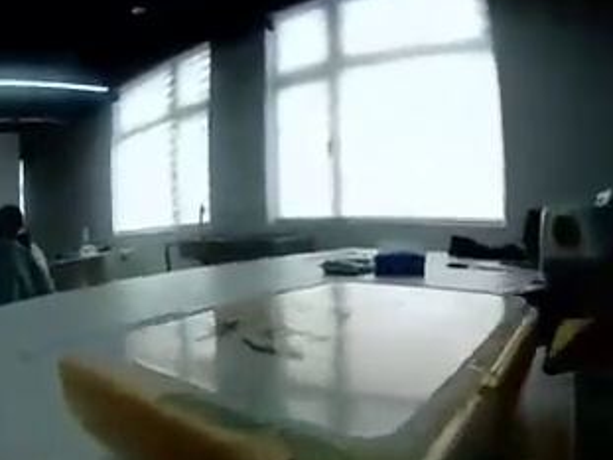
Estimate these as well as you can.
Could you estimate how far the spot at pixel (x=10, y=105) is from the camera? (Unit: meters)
About 4.078 meters
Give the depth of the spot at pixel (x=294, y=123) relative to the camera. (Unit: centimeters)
About 295.5 centimeters
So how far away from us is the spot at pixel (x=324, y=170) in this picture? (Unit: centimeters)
About 280.9 centimeters
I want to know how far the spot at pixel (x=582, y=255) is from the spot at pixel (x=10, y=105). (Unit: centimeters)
About 566.8 centimeters
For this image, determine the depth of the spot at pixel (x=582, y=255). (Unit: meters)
About 0.286 meters
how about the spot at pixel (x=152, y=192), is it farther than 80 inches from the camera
Yep
